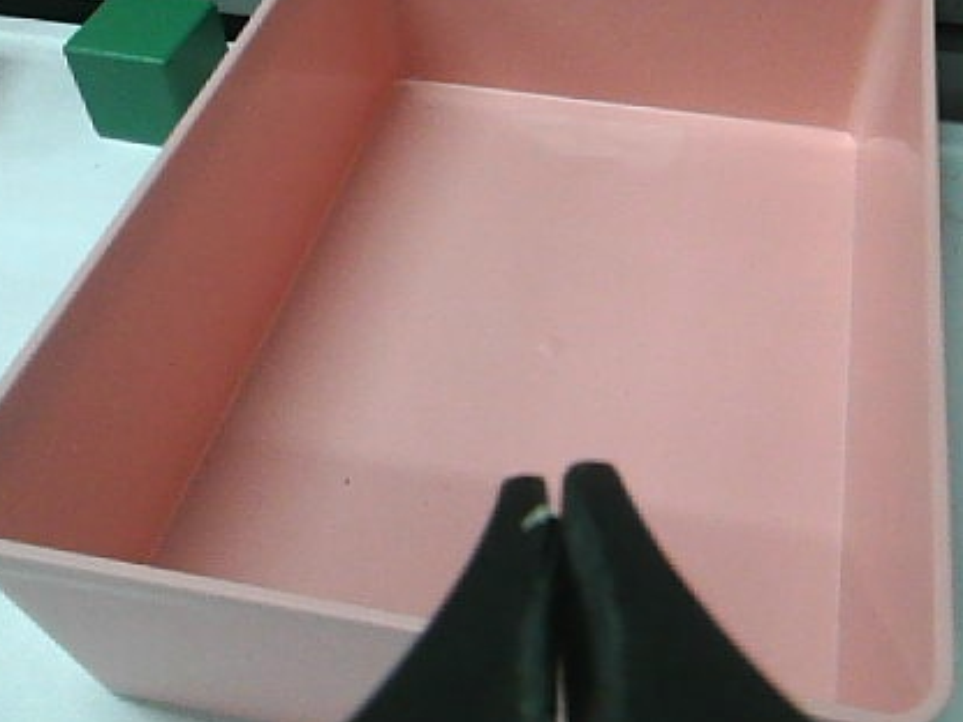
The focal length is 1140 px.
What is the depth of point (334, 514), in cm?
37.9
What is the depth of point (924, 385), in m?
0.30
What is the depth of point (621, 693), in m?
0.07
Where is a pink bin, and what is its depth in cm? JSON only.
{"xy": [545, 181], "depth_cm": 49.4}
